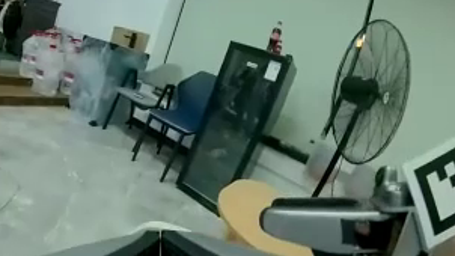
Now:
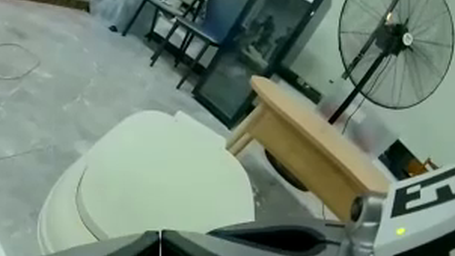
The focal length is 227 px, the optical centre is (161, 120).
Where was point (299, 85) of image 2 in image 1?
[282, 147]
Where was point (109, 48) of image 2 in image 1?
[89, 150]
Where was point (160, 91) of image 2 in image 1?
[143, 190]
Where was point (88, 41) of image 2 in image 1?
[68, 146]
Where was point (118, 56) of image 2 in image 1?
[99, 157]
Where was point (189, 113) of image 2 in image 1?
[173, 214]
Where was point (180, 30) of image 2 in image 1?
[155, 121]
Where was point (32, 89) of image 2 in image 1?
[14, 221]
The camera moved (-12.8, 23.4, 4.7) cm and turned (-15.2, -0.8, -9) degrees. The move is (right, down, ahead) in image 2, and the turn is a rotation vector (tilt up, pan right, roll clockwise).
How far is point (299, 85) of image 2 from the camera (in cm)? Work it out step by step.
In image 1: (282, 147)
Lens distortion: too large to triangulate
Depth ≈ 179.5 cm
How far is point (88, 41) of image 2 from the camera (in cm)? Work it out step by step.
In image 1: (68, 146)
Lens distortion: too large to triangulate
Depth ≈ 157.3 cm
